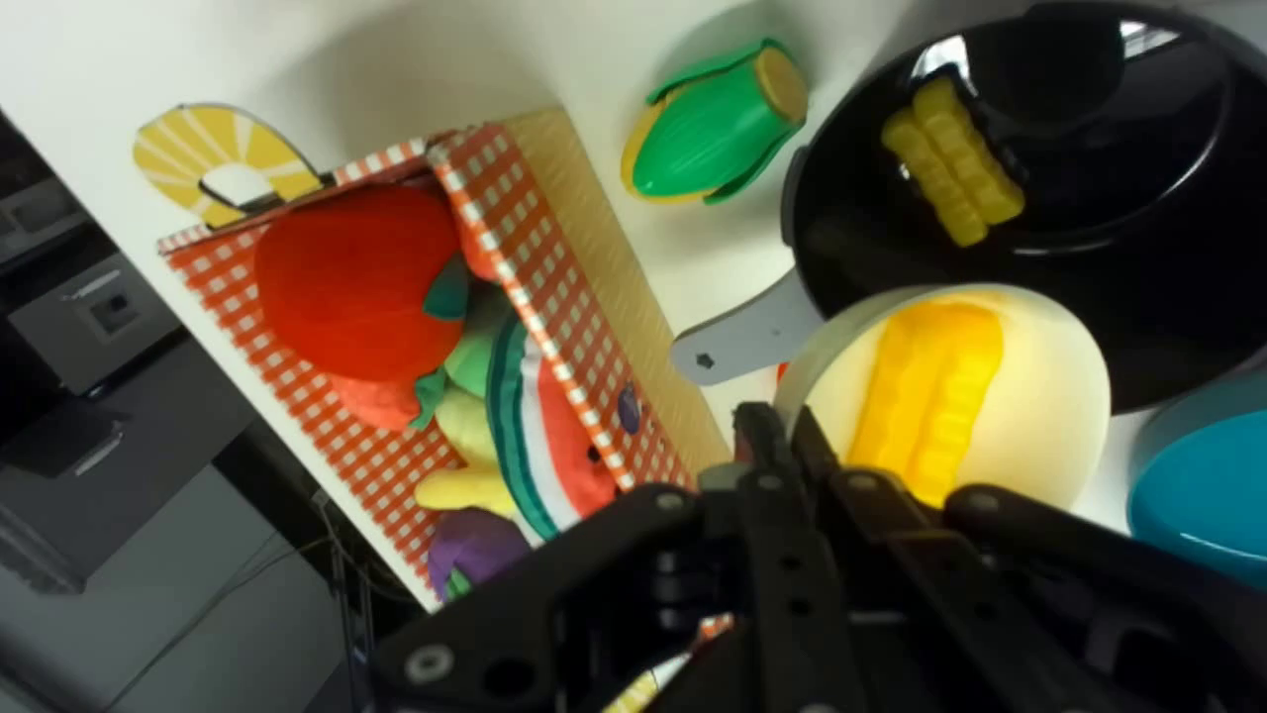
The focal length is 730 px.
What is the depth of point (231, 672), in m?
2.242
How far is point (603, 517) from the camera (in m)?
0.117
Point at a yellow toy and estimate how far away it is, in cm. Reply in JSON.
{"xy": [925, 396], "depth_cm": 18.2}
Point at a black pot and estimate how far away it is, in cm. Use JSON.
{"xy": [1100, 253], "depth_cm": 24.1}
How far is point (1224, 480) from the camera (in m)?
0.304
